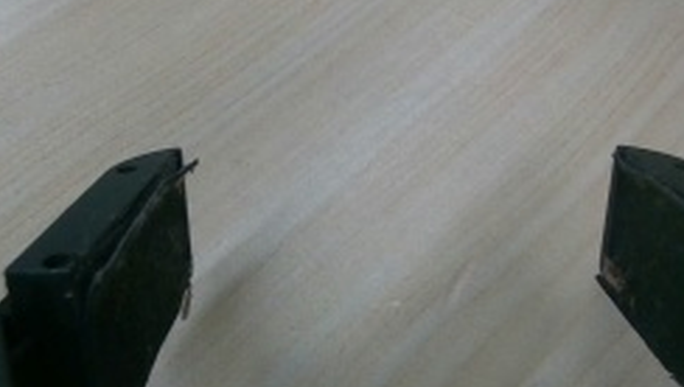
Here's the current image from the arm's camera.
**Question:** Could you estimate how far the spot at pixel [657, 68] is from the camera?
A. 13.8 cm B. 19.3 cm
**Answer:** A.

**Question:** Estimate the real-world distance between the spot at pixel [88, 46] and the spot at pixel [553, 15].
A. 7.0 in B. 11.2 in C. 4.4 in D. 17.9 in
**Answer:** C.

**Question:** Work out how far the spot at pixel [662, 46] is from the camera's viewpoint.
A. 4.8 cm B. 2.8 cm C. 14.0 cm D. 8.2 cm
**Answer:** C.

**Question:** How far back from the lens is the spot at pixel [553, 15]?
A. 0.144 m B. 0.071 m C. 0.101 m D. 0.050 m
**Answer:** A.

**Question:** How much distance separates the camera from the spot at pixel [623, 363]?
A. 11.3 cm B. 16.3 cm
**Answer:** A.

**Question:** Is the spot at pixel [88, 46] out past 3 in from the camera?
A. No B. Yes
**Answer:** B.

